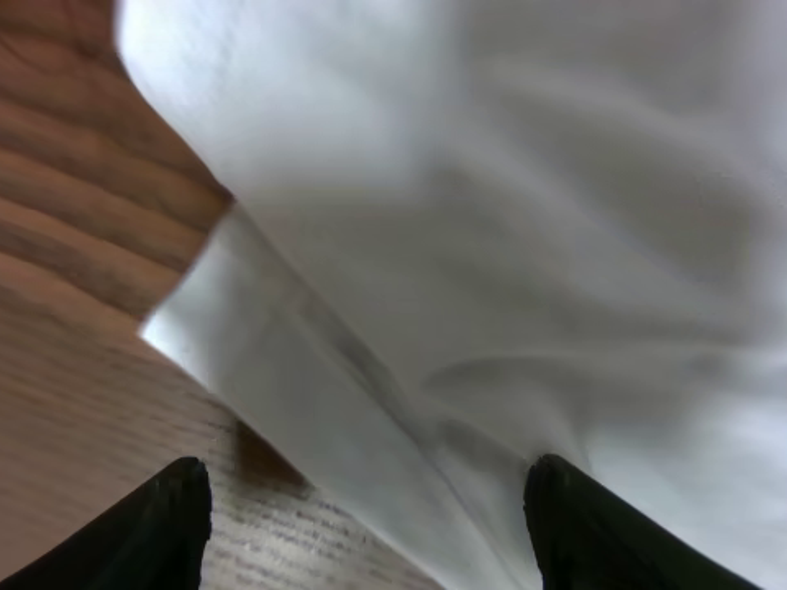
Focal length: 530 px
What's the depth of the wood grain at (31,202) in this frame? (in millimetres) 106 mm
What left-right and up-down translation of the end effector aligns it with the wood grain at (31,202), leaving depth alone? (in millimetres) Left 67 mm, up 42 mm
